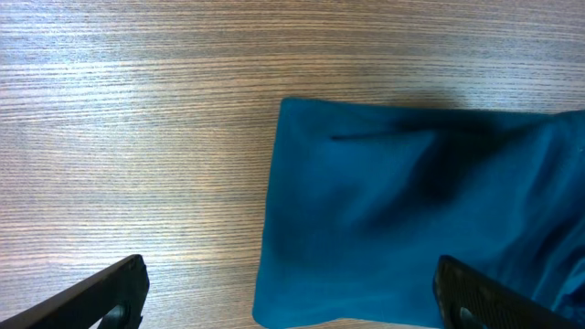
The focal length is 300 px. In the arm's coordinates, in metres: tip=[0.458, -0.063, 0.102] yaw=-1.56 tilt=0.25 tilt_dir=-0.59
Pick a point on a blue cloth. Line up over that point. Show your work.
Blue cloth: at (407, 185)
Where the gripper would land: (267, 173)
Error right in the image ≈ 0.100 m
Error up in the image ≈ -0.010 m
Image right, in the arm's axes = (cos(yaw), sin(yaw)) = (cos(-1.56), sin(-1.56)) = (0.011, -1.000)
Image up, in the arm's axes = (-sin(yaw), cos(yaw)) = (1.000, 0.011)
Move = error right × image right + error up × image up = 0.100 × (0.011, -1.000) + (-0.010) × (1.000, 0.011) = (-0.009, -0.100) m
Goal = tip + move = (0.458, -0.063) + (-0.009, -0.100) = (0.449, -0.163) m
Distance to move = √((-0.009)² + (-0.100)²) = 0.100 m
Already lined up (within 0.02 m)? 0.100 ≥ 0.02, so no
